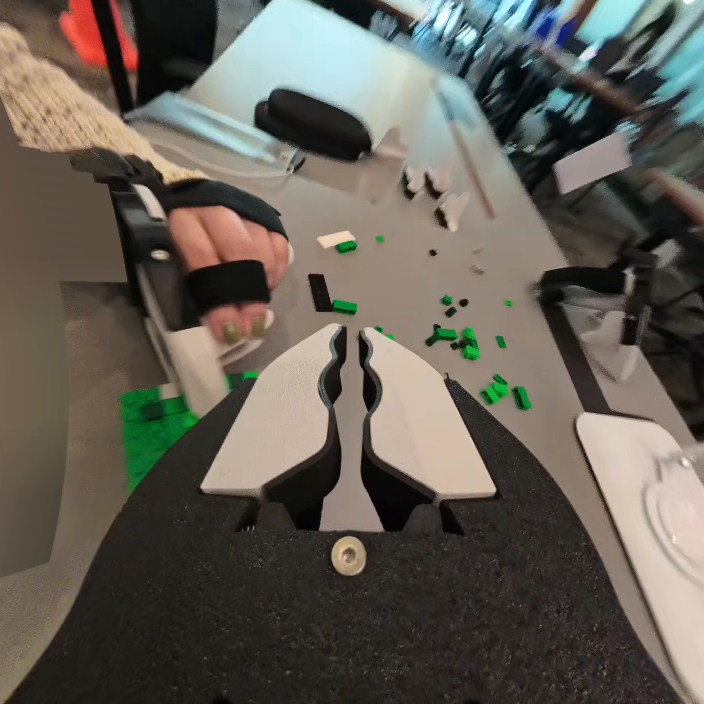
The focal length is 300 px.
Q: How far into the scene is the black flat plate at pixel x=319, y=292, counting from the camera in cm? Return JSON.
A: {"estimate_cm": 30.0}
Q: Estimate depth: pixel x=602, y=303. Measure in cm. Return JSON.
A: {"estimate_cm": 40.8}
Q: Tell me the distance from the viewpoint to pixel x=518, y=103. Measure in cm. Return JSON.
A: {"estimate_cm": 307.4}
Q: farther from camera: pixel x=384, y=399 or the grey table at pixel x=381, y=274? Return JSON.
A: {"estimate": "grey table at pixel x=381, y=274"}
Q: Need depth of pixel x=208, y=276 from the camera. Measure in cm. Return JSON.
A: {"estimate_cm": 15.3}
